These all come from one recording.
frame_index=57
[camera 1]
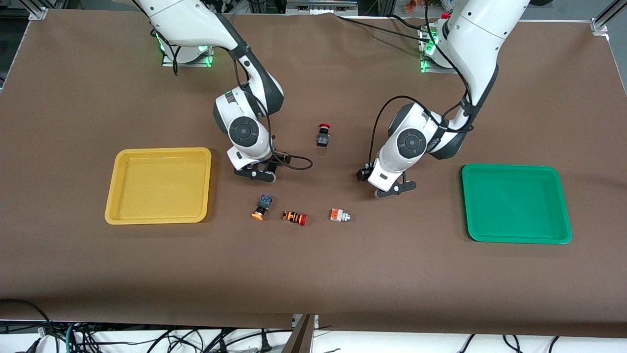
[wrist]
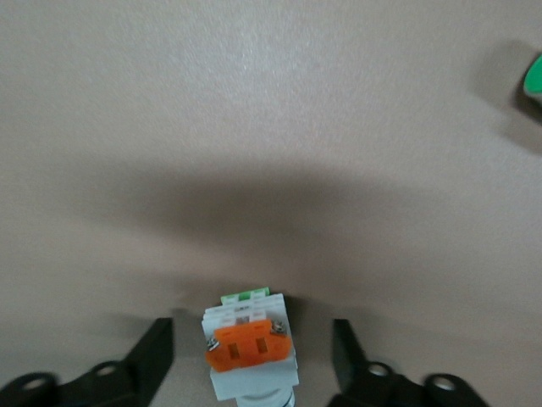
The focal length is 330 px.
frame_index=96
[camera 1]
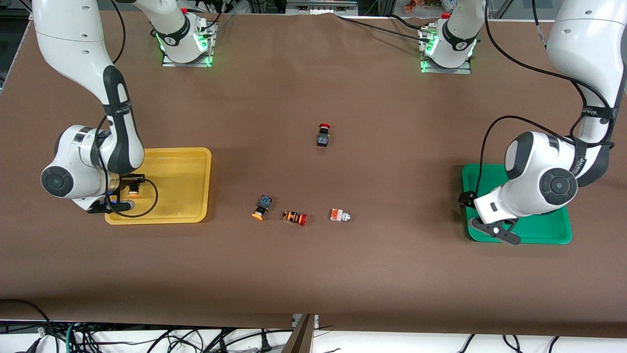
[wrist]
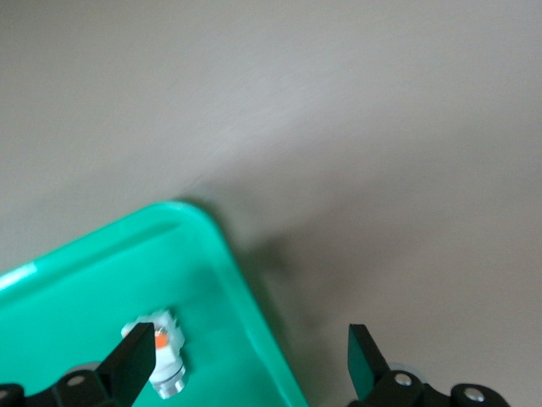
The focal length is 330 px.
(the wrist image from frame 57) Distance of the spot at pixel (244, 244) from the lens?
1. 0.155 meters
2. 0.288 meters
1. 0.155 meters
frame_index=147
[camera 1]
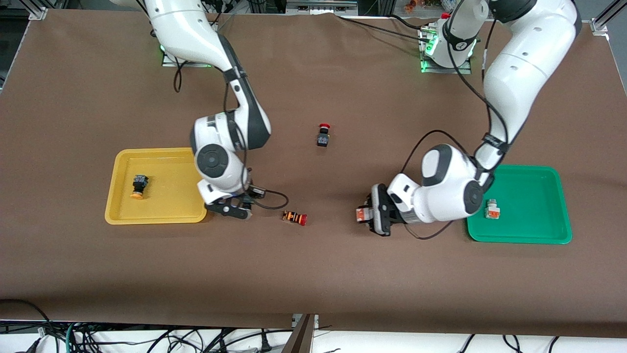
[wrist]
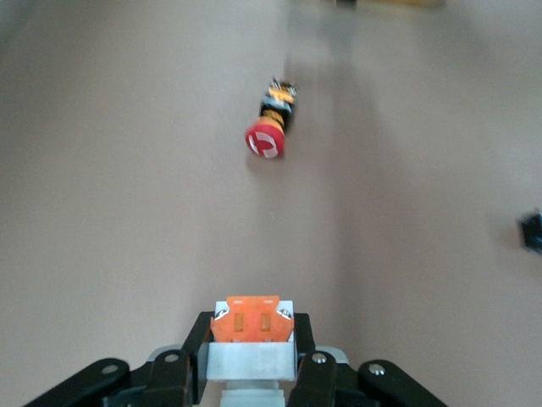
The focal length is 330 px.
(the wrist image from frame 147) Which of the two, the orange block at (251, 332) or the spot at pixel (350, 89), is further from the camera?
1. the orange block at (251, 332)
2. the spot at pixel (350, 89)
2. the spot at pixel (350, 89)
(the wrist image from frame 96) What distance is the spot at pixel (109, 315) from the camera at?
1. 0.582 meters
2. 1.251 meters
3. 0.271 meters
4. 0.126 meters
3. 0.271 meters
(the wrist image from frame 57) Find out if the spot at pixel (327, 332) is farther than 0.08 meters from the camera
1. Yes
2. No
1. Yes
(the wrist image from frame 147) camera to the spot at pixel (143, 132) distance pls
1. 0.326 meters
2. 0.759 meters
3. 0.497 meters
1. 0.326 meters
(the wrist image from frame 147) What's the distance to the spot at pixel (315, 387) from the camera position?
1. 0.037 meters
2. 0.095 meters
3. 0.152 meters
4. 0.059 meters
2. 0.095 meters
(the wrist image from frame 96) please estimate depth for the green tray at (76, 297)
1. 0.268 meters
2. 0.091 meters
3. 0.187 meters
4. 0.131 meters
1. 0.268 meters
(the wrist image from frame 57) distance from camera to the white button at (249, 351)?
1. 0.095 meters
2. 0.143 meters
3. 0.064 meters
2. 0.143 meters
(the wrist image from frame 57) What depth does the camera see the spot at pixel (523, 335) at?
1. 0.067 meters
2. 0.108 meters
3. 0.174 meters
3. 0.174 meters
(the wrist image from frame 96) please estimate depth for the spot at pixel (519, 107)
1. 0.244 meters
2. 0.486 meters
1. 0.244 meters
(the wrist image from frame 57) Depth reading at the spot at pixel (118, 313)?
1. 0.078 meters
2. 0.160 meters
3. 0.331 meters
2. 0.160 meters
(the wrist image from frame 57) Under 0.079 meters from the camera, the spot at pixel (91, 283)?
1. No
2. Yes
1. No
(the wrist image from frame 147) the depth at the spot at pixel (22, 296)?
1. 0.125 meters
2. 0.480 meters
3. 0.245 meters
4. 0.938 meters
3. 0.245 meters
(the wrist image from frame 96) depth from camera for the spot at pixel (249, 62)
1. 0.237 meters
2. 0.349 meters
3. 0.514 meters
1. 0.237 meters
